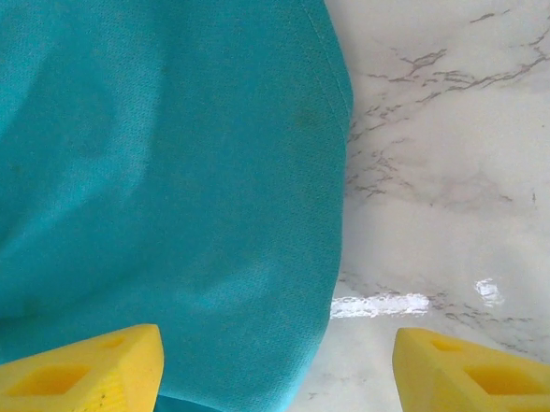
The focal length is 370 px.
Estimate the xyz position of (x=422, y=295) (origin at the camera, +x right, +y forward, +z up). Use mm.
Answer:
(71, 177, -43)

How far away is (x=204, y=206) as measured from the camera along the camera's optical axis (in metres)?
0.187

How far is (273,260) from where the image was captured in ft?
0.546

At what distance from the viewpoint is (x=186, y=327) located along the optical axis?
0.186 m

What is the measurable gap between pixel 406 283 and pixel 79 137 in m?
0.185

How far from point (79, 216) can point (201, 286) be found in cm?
8.6

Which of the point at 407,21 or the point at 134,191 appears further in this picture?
the point at 134,191

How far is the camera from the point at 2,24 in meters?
0.194

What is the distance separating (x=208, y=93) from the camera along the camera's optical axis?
7.00 inches

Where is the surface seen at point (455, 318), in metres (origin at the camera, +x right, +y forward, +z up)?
(0.087, 0.176, -0.054)

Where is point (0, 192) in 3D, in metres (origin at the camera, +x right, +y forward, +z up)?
(-0.164, 0.217, 0.008)

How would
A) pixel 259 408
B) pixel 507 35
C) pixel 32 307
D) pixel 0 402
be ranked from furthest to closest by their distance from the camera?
1. pixel 32 307
2. pixel 259 408
3. pixel 507 35
4. pixel 0 402

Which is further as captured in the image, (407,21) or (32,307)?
(32,307)

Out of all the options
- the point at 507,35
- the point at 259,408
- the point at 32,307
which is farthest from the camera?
the point at 32,307

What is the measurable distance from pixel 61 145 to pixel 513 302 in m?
0.242

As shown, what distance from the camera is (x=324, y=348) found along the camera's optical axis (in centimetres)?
19.6

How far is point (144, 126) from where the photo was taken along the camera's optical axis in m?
0.188

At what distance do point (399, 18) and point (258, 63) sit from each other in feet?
0.210

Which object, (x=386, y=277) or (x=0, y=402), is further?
(x=386, y=277)

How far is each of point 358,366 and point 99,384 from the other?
0.158 meters

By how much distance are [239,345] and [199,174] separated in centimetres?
8.6

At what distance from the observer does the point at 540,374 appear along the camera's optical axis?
0.217 ft

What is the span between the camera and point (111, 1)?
0.582 ft
